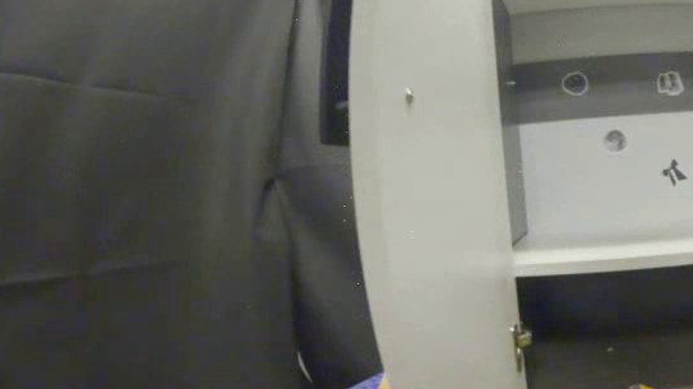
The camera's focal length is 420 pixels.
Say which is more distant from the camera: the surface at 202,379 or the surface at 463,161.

That's the surface at 202,379.

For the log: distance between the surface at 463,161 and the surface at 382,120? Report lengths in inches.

Close to 4.7 inches.

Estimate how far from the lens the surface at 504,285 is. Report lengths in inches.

I'd estimate 14.0 inches.

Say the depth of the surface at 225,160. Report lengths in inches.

Roughly 42.3 inches.

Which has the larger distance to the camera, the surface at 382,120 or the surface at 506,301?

The surface at 506,301 sits farther back.

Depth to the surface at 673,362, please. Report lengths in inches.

About 14.1 inches from the camera.

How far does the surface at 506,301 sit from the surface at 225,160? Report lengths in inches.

Approximately 35.3 inches.

